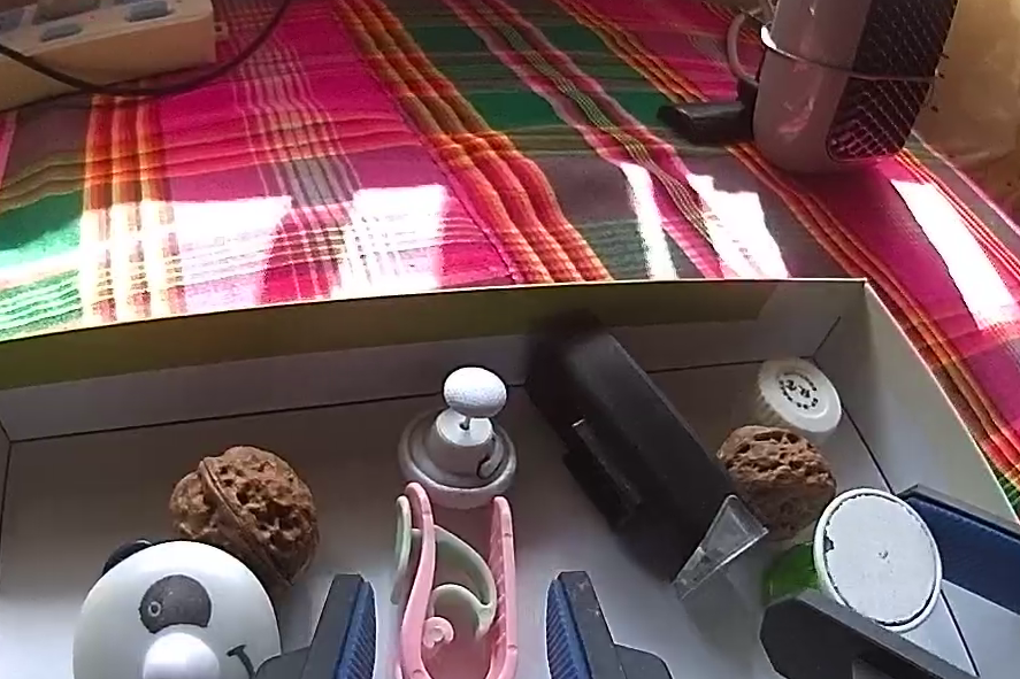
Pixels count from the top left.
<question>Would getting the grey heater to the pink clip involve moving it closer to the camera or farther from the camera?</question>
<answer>closer</answer>
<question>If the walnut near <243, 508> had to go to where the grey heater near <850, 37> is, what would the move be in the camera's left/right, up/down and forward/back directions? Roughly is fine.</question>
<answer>20cm to the right / 17cm up / 10cm forward</answer>
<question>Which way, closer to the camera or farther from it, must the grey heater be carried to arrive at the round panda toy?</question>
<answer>closer</answer>
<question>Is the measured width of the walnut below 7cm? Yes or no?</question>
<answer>yes</answer>
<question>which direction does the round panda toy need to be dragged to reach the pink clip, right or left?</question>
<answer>right</answer>
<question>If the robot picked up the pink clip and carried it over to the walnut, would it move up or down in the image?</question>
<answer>up</answer>
